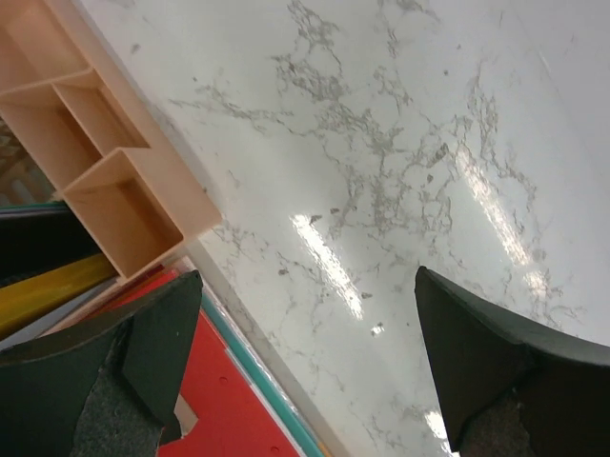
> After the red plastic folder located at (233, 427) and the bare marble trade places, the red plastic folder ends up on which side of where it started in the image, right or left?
Right.
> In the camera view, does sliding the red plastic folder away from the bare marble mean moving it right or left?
Left.
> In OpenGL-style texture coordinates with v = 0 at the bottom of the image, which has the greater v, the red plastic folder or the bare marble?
The bare marble.
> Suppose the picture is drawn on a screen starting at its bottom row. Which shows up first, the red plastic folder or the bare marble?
The red plastic folder.
